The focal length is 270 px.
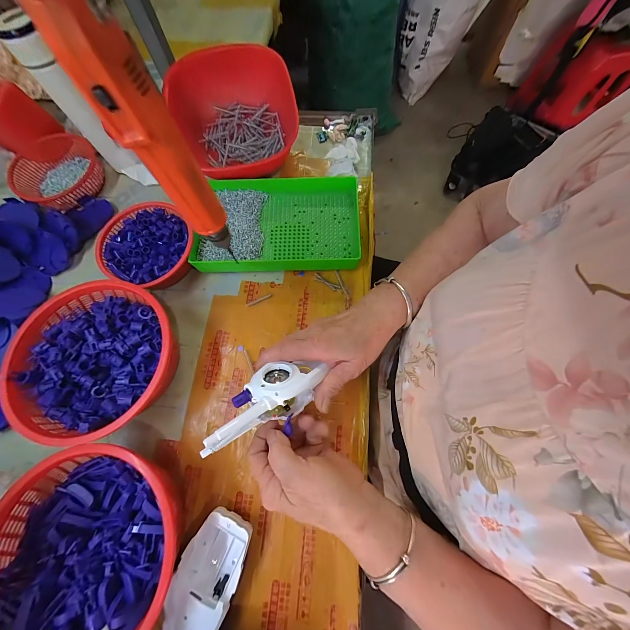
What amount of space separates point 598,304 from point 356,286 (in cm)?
25.5

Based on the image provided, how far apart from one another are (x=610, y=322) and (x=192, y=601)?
0.415m

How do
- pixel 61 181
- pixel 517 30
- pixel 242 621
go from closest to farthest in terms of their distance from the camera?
pixel 242 621 < pixel 61 181 < pixel 517 30

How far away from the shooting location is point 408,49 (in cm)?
134.4

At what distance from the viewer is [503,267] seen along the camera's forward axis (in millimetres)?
214

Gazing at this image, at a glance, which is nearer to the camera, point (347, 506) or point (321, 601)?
point (347, 506)

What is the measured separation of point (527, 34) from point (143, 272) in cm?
187.8

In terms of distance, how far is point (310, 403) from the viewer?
291mm

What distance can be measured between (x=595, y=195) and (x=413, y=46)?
1758mm

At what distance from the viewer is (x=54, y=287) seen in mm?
417

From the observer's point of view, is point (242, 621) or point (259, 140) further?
point (259, 140)

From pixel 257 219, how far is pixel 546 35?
173.5cm

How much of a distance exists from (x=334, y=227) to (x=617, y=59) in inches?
62.13

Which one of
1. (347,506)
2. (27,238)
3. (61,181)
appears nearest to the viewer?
(347,506)

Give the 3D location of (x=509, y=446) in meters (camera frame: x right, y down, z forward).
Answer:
(0.130, 0.088, 0.179)

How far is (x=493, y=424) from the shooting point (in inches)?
7.58

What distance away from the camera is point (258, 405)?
0.816 ft

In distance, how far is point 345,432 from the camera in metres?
0.330

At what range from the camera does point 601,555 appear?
0.451 feet

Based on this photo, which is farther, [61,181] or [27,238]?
[61,181]

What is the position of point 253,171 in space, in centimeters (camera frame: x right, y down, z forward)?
(-9.4, -22.0, 41.0)

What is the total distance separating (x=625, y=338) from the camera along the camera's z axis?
15.3 centimetres

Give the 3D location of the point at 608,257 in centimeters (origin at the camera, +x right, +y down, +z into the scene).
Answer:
(17.8, -3.5, 16.2)
